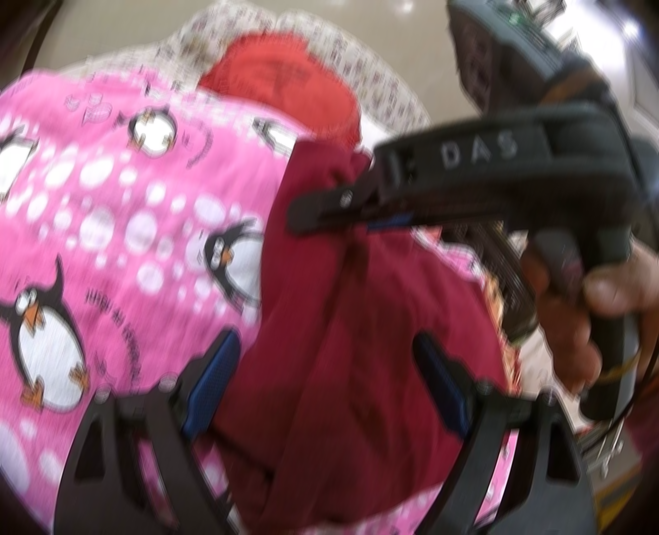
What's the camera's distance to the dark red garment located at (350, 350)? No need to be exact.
About 12 centimeters.
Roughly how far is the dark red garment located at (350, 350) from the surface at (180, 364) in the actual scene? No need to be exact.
About 8 centimeters.
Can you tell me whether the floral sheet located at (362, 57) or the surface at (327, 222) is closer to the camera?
The surface at (327, 222).
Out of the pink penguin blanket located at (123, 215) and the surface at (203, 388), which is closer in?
The surface at (203, 388).
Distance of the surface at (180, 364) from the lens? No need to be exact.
About 9 centimeters.
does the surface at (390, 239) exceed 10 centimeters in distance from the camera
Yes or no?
Yes.
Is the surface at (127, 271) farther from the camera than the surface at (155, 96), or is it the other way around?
The surface at (155, 96).
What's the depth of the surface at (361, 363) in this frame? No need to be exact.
About 12 centimeters.
